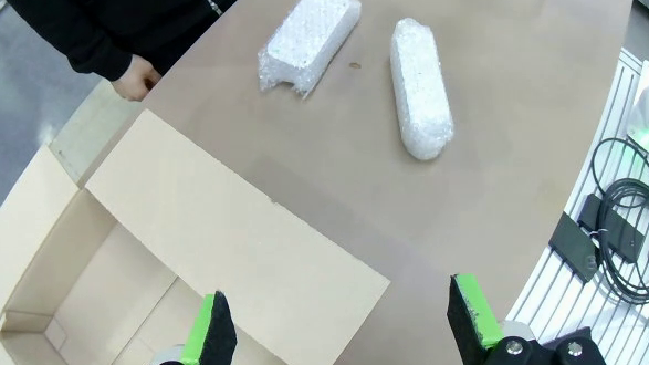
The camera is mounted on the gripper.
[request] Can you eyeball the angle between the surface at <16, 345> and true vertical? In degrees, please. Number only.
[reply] 1
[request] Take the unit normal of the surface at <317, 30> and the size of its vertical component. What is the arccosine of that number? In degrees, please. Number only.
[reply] 2
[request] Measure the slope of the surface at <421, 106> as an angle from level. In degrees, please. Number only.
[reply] 3
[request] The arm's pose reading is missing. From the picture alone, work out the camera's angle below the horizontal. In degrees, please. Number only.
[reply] 73
